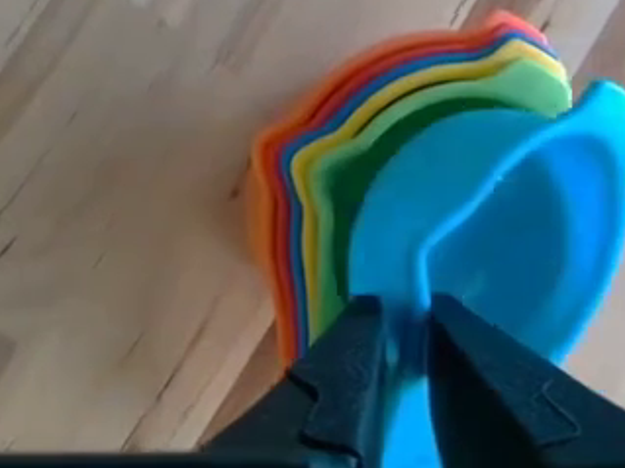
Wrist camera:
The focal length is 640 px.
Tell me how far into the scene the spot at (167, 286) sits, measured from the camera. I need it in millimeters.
That's 183 mm.

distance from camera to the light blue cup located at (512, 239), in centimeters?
Its depth is about 13.6 cm.

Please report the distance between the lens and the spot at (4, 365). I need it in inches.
It's 6.9 in away.

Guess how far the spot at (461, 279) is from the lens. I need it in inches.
Estimated at 5.4 in.

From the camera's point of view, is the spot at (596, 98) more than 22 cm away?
No.

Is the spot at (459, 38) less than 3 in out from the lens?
No.

